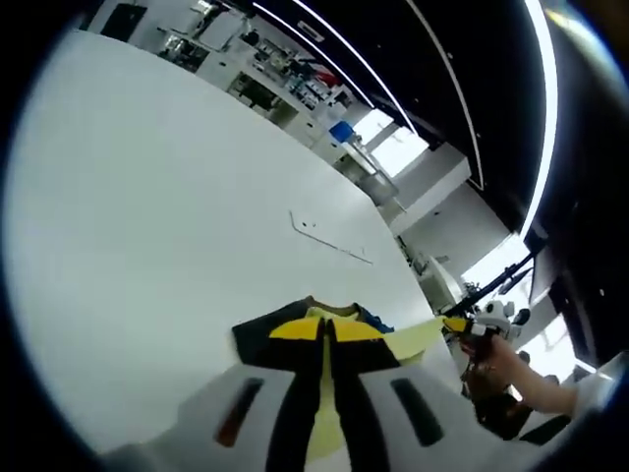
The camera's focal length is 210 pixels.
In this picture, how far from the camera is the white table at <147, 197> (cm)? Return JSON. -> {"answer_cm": 18.9}
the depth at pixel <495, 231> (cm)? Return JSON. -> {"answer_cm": 362.7}
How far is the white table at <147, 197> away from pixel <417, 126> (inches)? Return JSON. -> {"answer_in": 255.5}
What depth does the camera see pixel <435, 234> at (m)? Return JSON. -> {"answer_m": 4.602}
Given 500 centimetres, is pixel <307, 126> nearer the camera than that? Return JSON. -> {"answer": true}
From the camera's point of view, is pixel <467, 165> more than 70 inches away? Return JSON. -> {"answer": true}
